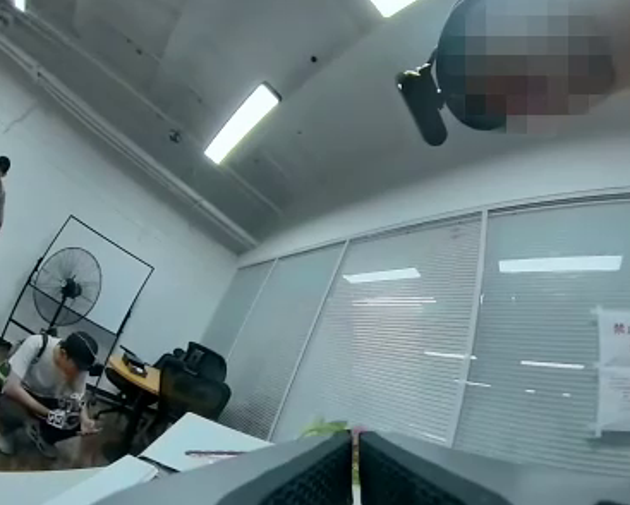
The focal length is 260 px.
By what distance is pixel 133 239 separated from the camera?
3.519 metres

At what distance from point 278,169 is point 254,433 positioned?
11.670 feet

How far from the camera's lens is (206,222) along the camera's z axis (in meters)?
4.315

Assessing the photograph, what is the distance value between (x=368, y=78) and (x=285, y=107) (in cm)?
114.6

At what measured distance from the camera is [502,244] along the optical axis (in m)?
1.262

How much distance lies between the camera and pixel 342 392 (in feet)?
4.738

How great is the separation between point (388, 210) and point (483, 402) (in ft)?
5.626

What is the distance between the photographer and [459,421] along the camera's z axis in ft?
2.871

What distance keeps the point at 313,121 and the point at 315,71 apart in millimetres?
628

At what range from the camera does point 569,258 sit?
0.931m

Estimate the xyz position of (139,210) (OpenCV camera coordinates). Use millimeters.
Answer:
(-2616, -695, 3646)

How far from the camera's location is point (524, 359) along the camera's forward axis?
2.756 ft

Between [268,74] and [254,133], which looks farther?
[254,133]

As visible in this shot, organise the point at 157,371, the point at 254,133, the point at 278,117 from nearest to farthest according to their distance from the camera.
1. the point at 157,371
2. the point at 278,117
3. the point at 254,133

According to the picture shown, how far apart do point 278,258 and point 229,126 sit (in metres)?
1.605

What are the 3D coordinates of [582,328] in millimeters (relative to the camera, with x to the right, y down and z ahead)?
(1130, 278, 722)

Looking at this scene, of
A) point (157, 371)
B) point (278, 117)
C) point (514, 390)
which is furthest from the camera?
point (278, 117)

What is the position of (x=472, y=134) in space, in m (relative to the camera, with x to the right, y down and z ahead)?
(1.395, -1.139, 2.072)

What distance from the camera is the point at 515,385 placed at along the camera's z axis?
2.631ft

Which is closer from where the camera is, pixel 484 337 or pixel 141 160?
pixel 484 337

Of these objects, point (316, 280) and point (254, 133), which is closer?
point (316, 280)

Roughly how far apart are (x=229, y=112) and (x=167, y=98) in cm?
116.9

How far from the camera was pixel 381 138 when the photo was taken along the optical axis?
2916mm
